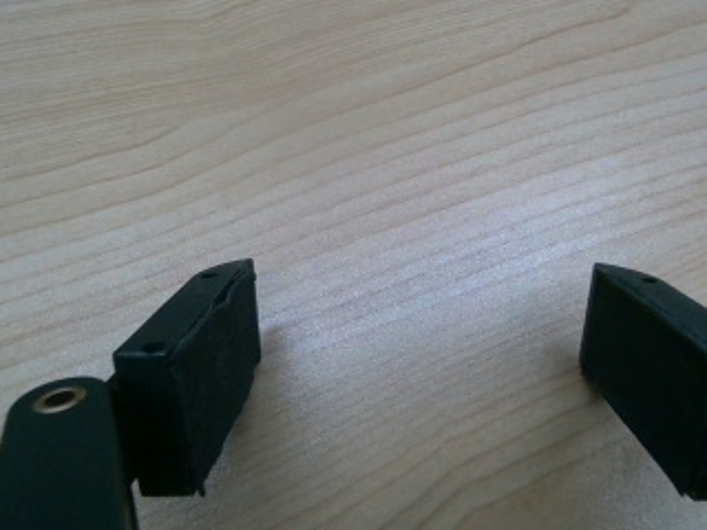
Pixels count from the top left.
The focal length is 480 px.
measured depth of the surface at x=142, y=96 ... 148 millimeters.
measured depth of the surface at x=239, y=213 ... 125 millimeters.
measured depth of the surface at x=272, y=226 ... 123 millimeters.
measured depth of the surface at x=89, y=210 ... 127 millimeters.
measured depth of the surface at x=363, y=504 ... 90 millimeters.
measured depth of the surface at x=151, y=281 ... 116 millimeters.
